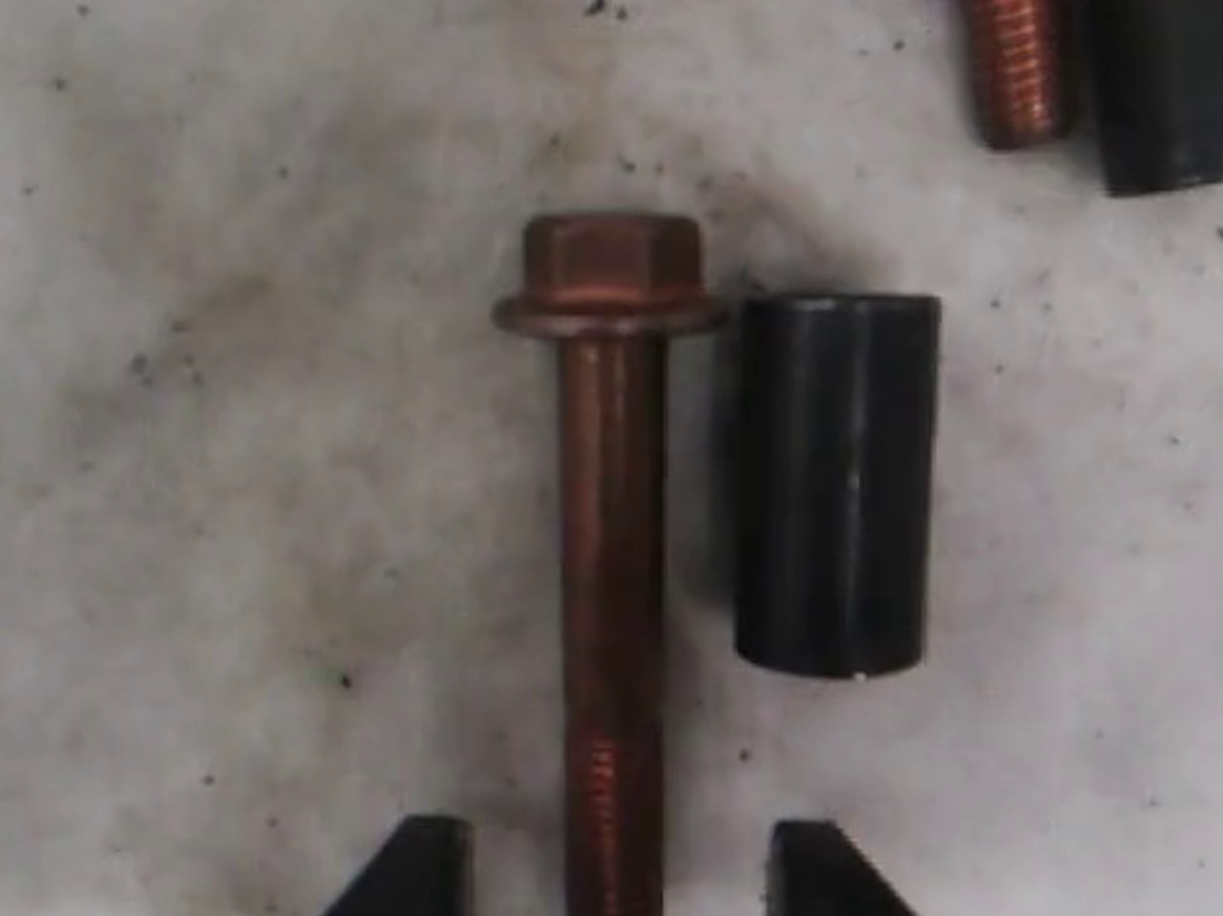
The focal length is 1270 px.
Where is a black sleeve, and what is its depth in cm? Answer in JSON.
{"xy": [839, 486], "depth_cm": 11.2}
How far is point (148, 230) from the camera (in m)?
0.11
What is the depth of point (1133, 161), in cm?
11.7
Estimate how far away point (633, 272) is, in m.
0.10
